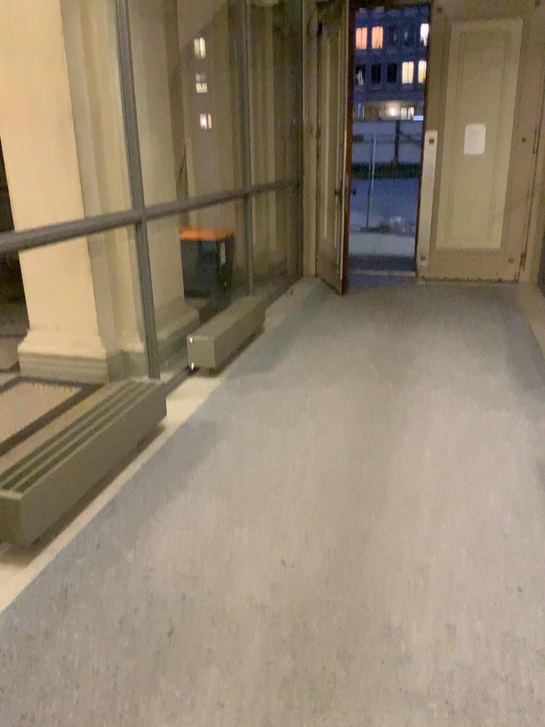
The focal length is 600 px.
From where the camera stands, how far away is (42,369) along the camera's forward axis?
4211 millimetres

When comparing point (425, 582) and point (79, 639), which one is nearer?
point (79, 639)

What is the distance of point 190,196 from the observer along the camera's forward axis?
479cm

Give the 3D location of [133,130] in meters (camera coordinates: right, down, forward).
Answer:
(-0.91, -1.49, 3.99)

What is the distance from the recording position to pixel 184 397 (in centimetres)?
387

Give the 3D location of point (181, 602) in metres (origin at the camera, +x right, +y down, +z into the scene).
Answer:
(-0.32, 0.87, 2.12)

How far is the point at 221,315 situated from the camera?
4.53 metres

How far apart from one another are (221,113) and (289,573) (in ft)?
12.8

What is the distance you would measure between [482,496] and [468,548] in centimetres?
42

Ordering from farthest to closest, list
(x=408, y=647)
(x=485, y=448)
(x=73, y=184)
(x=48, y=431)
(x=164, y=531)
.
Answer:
(x=73, y=184) → (x=48, y=431) → (x=485, y=448) → (x=164, y=531) → (x=408, y=647)

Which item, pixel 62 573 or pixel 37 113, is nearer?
pixel 62 573

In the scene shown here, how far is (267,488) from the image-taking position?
284cm

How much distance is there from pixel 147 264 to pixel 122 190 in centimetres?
53

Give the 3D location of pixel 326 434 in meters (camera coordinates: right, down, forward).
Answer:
(0.31, 0.44, 3.38)

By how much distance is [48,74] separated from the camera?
364 centimetres

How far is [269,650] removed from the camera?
6.27 feet

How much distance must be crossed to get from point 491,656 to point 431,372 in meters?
2.62

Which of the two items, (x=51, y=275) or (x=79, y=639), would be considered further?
(x=51, y=275)

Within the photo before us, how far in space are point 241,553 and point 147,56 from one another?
3.43 meters

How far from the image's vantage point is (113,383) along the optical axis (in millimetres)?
4172

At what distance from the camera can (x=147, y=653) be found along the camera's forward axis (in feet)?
6.24

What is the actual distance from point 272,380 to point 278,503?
157 cm

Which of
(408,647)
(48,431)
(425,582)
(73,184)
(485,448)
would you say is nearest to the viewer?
(408,647)
